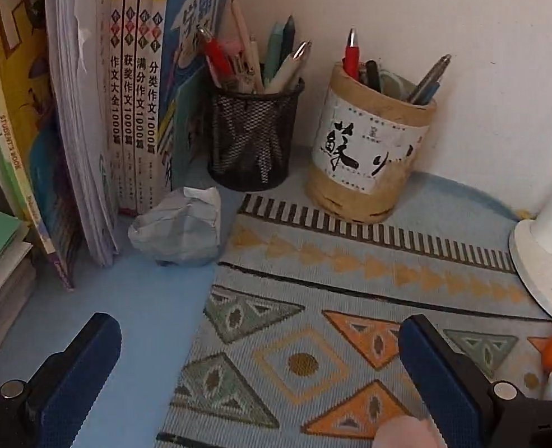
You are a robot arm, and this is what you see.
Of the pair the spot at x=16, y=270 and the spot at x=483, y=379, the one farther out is the spot at x=16, y=270.
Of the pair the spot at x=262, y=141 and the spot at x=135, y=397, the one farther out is the spot at x=262, y=141.
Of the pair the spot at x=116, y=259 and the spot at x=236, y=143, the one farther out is the spot at x=236, y=143.
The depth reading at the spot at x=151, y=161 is 22 cm.
